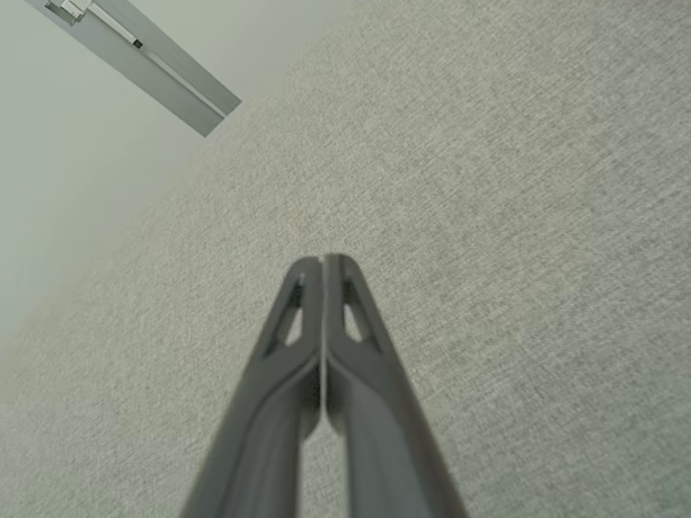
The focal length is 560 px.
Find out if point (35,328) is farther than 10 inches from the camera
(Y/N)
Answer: Y.
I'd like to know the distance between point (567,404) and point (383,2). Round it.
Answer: 11 inches.
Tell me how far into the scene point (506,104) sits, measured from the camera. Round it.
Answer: 9 inches.
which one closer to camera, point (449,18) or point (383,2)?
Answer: Point (449,18).
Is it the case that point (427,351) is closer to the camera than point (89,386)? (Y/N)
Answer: Y.
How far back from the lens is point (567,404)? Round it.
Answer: 6 inches.
